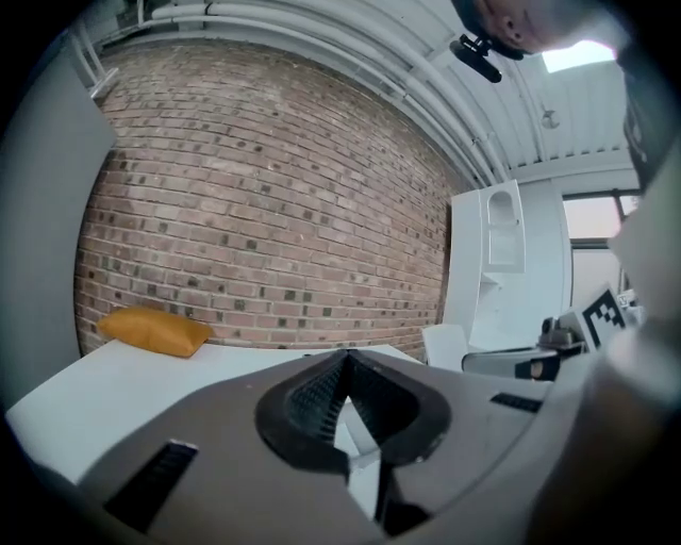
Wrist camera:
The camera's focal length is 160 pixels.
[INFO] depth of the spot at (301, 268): 656 mm
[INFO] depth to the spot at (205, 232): 477 mm
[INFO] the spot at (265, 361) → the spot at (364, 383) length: 555 mm
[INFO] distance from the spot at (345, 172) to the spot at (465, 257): 1009 mm
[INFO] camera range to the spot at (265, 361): 489 mm
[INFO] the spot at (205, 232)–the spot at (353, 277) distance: 656 mm
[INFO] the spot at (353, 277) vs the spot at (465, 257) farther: The spot at (465, 257)
